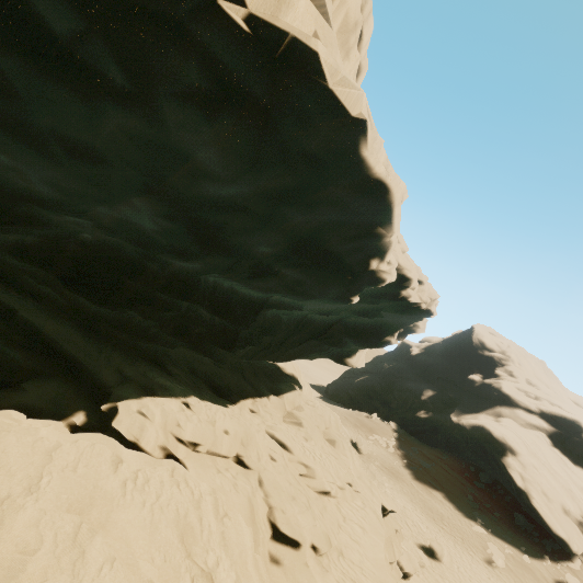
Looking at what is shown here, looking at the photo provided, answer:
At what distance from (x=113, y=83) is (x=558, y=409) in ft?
173

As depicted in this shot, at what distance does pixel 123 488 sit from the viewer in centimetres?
513

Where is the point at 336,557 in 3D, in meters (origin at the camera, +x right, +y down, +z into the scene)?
(1.22, 7.04, 9.13)

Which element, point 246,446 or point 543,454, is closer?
point 246,446

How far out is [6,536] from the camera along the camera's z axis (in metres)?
3.91

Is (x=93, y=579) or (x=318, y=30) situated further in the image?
(x=318, y=30)

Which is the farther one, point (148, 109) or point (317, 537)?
point (317, 537)

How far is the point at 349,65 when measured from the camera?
9.71 metres

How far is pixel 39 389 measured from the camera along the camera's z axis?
968 centimetres

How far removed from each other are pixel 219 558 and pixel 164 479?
1.51 m

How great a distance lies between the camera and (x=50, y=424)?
668cm

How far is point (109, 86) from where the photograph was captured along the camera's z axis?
4.37 meters

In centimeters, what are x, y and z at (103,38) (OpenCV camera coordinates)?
(-198, -267, 382)

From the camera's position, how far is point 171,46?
393 cm

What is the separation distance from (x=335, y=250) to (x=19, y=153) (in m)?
6.36

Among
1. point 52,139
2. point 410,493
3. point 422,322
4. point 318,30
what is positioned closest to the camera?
point 318,30

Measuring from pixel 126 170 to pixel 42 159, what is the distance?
1295 millimetres

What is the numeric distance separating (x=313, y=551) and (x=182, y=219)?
879 cm

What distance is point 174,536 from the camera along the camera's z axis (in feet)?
15.9

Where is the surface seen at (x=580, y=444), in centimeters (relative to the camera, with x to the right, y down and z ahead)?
(3089, 1635, 3635)

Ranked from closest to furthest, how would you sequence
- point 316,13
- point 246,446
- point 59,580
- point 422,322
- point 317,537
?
point 59,580 < point 316,13 < point 317,537 < point 246,446 < point 422,322

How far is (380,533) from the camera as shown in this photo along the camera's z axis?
1141 centimetres

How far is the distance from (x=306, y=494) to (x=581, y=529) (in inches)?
1304
